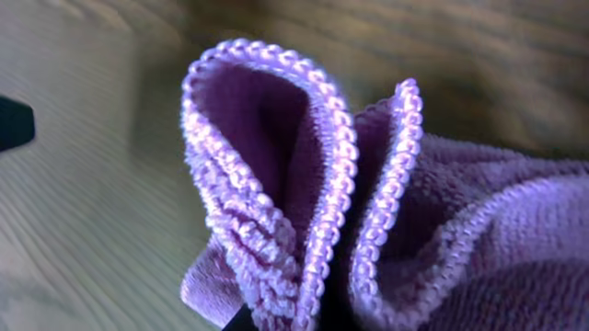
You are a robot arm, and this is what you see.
Question: What distance separates the surface at (181, 178) from the surface at (525, 51)? Round it.
Answer: roughly 17 centimeters

Question: What is the distance between the camera and the surface at (181, 178)? Round it.
Answer: roughly 17 centimeters

Question: Report the depth value at the surface at (91, 221). Round it.
Answer: roughly 19 centimeters

Question: The surface at (552, 294) — depth? Round it.
Answer: roughly 9 centimeters

Question: Taking the surface at (525, 51) as the closer one, how much farther is the surface at (168, 15)? Round it.
Answer: roughly 8 centimeters

